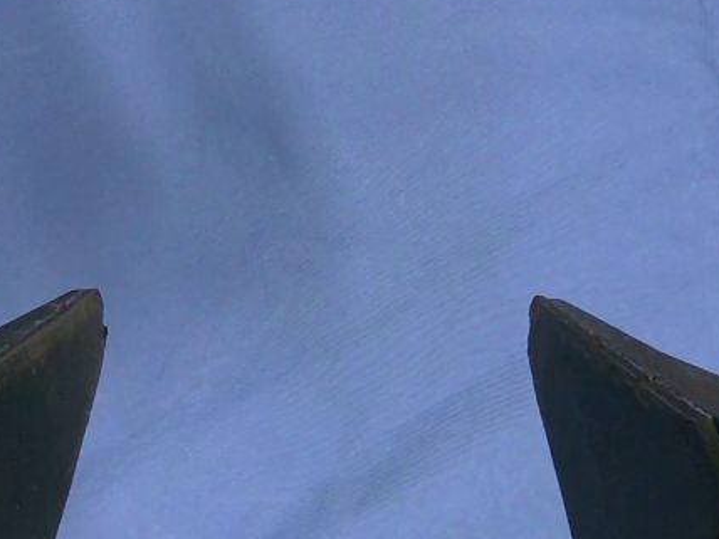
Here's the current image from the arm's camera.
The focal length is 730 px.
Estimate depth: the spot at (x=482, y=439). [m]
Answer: 0.273 meters.
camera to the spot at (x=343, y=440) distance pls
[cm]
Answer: 25.4 centimeters.
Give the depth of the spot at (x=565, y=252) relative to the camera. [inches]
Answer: 10.5 inches.
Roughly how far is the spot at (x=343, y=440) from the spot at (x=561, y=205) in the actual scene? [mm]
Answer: 113 millimeters.
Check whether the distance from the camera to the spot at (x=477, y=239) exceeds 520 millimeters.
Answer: No.
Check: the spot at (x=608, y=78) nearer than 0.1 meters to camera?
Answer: No.
